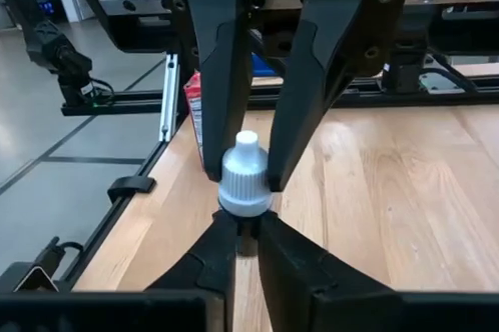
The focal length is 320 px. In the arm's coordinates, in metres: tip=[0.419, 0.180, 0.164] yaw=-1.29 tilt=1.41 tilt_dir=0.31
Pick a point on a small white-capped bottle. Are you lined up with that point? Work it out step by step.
Small white-capped bottle: pixel (244, 176)
Spot straight below the gripper: (242, 224)
Error right in the image: about 0.003 m
Error up in the image: about -0.007 m, ignoring height (the point only appears above the landing spot because of the viewpoint)
Image right, in the arm's axes = (cos(yaw), sin(yaw)) = (cos(-1.29), sin(-1.29)) = (0.277, -0.961)
Image up, in the arm's axes = (-sin(yaw), cos(yaw)) = (0.961, 0.277)
Move = error right * image right + error up * image up = 0.003 * (0.277, -0.961) + (-0.007) * (0.961, 0.277) = (-0.006, -0.005) m
Target = tip + move = (0.419, 0.180) + (-0.006, -0.005) = (0.413, 0.175) m
Length of the move = sqrt((-0.006)^2 + (-0.005)^2) = 0.008 m
Lined up (within 0.02 m)? 0.008 < 0.02, so yes
